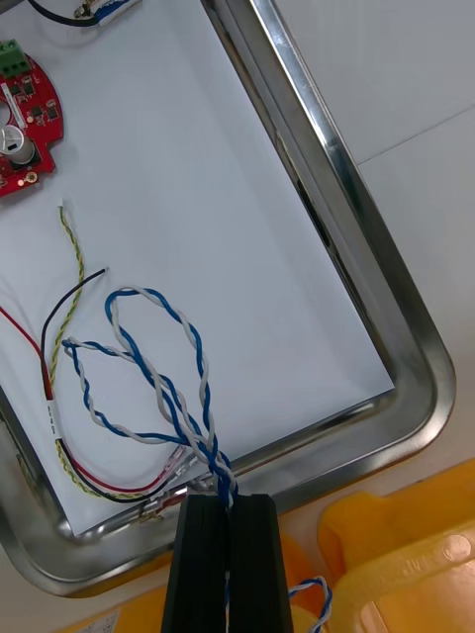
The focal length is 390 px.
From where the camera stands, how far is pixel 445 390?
0.192m

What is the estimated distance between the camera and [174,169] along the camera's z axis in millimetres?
223

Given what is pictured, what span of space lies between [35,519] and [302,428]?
163 millimetres

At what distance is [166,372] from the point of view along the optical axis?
0.758 ft

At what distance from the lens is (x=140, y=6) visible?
21.9 cm

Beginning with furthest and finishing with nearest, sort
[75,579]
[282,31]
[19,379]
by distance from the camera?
[19,379] → [75,579] → [282,31]

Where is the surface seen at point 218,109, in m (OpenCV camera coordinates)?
(-0.006, -0.117, 0.220)

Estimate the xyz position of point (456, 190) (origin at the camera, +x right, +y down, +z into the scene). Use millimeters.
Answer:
(128, -71, 218)

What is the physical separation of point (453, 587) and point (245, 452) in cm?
14.6

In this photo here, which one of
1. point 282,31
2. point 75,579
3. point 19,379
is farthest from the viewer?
point 19,379

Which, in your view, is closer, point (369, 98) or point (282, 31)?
point (282, 31)

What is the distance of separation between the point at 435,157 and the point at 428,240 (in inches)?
1.83

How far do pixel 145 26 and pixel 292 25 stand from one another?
8.3 centimetres

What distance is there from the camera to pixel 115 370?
0.233 meters

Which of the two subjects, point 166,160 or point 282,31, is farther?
point 166,160

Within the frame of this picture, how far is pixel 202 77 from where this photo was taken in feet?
0.719

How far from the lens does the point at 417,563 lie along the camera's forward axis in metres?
0.163

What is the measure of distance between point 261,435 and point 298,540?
0.069 meters

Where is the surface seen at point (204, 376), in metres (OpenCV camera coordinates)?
(-0.014, 0.035, 0.229)

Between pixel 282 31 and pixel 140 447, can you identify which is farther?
pixel 140 447

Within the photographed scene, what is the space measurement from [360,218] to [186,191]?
0.320ft

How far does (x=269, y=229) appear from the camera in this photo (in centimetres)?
22.3

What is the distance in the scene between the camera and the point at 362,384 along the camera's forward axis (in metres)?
0.224
